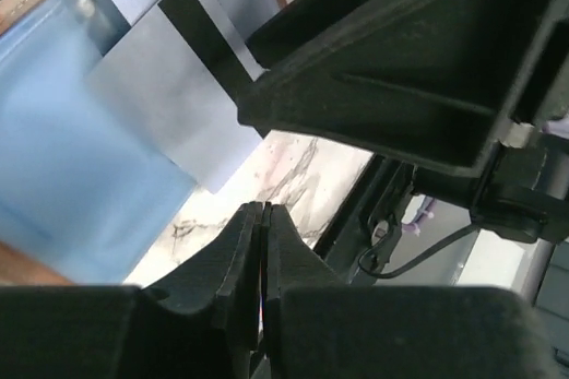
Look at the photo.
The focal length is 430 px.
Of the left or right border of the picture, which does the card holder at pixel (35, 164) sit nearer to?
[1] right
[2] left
[2]
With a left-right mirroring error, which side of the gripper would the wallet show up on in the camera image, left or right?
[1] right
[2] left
[1]
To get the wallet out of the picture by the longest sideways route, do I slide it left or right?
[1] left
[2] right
[2]
